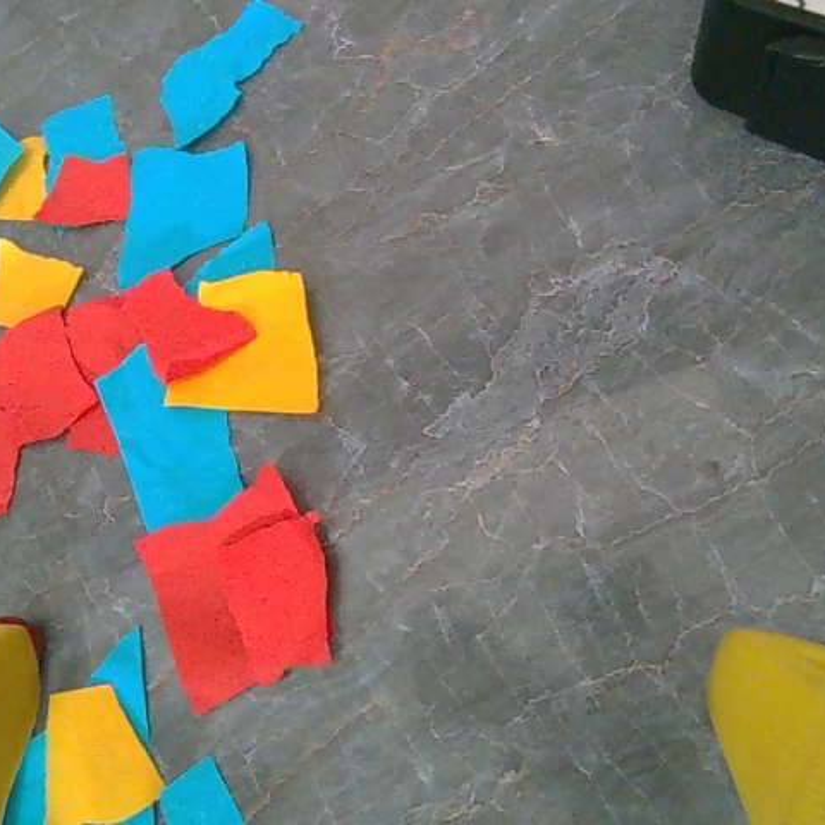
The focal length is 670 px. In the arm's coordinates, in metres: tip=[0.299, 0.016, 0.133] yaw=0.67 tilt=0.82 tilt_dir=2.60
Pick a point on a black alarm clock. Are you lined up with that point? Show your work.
Black alarm clock: pixel (818, 73)
Where the gripper would land if lowered vertically: (513, 636)
Offset right in the image ≈ 0.097 m
Offset up in the image ≈ 0.146 m
Image right, in the arm's axes = (cos(yaw), sin(yaw)) = (cos(0.67), sin(0.67)) = (0.784, 0.621)
Image up, in the arm's axes = (-sin(yaw), cos(yaw)) = (-0.621, 0.784)
Move = offset right × image right + offset up × image up = 0.097 × (0.784, 0.621) + 0.146 × (-0.621, 0.784) = (-0.015, 0.175) m
New position = tip + move = (0.299, 0.016) + (-0.015, 0.175) = (0.284, 0.191) m
Length of the move = √((-0.015)² + 0.175²) = 0.176 m
Lined up (within 0.02 m)? 0.176 ≥ 0.02, so no
